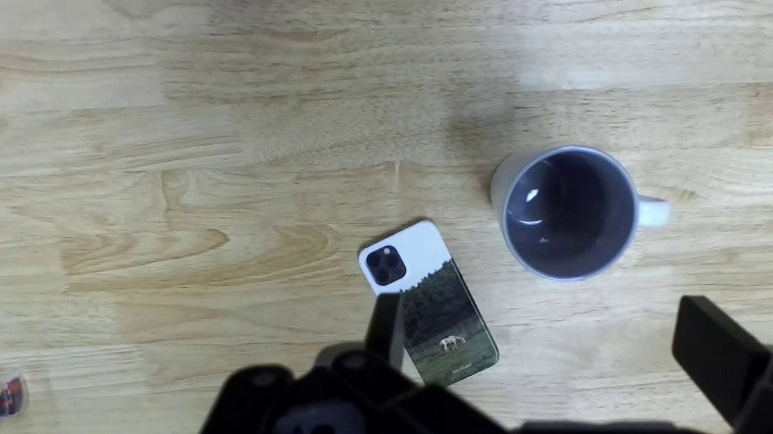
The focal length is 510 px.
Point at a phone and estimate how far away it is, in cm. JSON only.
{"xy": [444, 312], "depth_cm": 44.9}
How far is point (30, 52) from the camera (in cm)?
39.5
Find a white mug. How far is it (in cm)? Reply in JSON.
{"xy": [570, 213], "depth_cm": 42.0}
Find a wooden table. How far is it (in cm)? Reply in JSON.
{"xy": [208, 132], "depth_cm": 41.4}
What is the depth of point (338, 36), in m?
0.399
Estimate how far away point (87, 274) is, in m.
0.441
